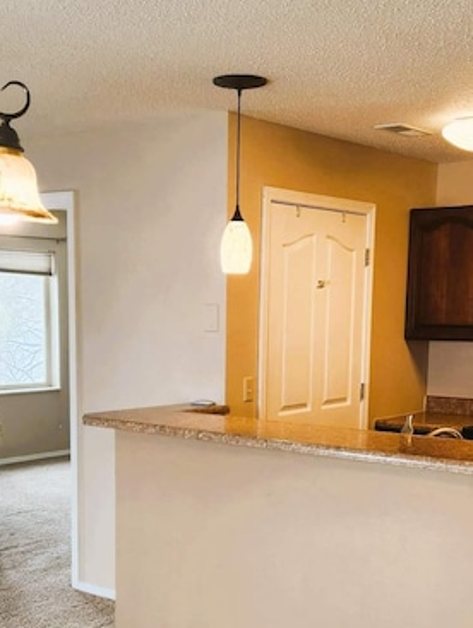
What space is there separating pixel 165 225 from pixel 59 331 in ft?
15.0

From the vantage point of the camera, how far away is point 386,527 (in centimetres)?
312

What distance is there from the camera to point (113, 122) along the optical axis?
447 centimetres

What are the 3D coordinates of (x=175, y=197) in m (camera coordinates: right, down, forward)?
(-0.28, -0.53, 4.34)

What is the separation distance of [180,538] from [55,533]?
248cm

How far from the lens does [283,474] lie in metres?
3.36

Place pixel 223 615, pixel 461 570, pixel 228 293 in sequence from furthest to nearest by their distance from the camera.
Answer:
pixel 228 293, pixel 223 615, pixel 461 570

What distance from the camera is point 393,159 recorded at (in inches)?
205

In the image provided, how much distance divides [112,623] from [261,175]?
2215 mm

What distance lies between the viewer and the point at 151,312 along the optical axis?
4.42 meters

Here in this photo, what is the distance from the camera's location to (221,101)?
4.02m

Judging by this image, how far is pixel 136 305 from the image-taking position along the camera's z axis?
14.7 feet

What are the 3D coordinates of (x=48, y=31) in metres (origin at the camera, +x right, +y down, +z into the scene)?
(-0.61, -0.89, 3.07)

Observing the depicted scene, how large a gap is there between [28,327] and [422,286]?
4.44 meters

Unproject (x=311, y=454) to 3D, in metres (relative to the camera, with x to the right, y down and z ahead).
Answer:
(0.27, 0.51, 3.23)

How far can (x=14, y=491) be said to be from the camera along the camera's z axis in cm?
713

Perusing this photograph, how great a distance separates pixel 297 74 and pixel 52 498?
173 inches

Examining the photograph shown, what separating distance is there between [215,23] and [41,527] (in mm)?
4012

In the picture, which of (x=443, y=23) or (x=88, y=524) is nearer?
(x=443, y=23)

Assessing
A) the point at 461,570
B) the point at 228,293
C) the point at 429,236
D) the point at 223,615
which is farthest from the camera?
the point at 429,236

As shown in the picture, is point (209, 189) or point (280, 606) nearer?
point (280, 606)

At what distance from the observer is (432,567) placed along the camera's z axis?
302 centimetres

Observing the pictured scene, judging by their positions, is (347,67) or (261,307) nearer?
(347,67)
